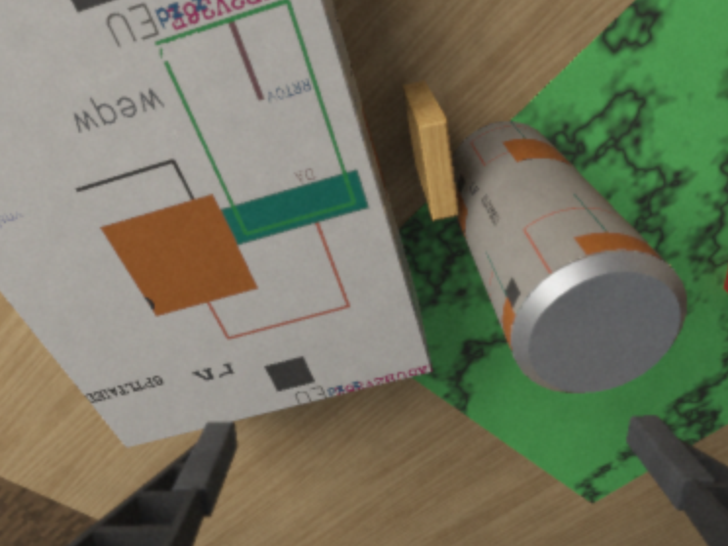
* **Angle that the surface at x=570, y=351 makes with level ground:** 0 deg
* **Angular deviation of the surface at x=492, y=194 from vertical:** 0 deg
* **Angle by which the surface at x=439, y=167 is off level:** 0 deg
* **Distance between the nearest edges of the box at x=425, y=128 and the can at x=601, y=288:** 0.006 metres
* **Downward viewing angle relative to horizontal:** 59 deg
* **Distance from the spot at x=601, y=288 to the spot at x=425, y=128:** 0.086 metres
